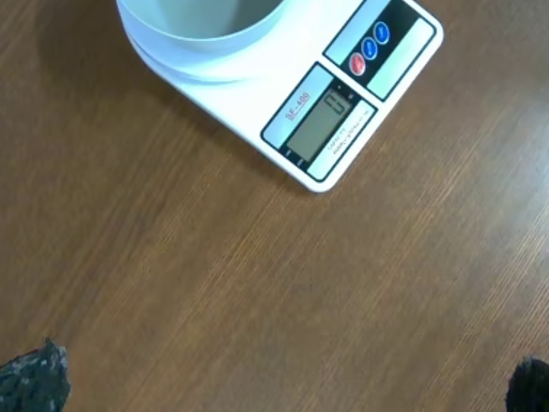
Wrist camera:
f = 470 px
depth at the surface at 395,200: 33.9cm
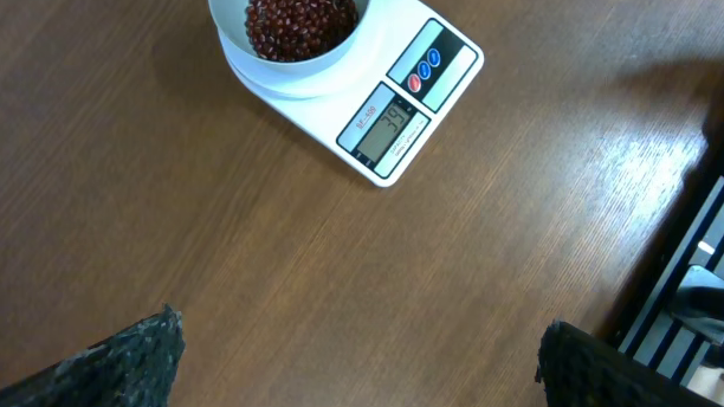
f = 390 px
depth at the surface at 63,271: 34.8cm
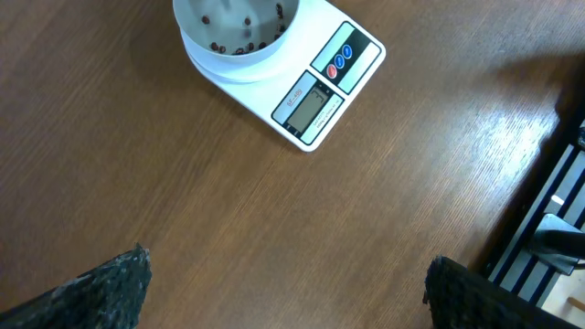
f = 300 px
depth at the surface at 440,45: 35.4cm
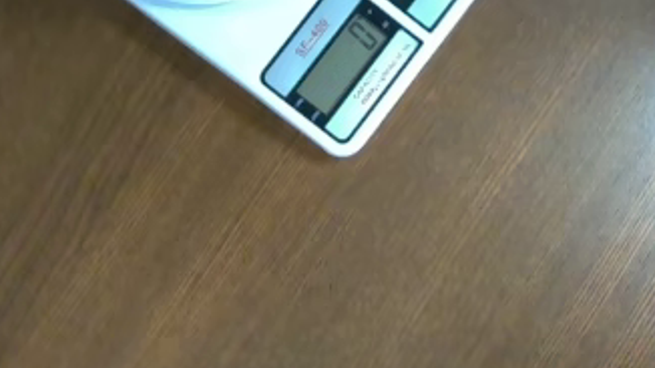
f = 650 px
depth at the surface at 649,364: 33.5cm
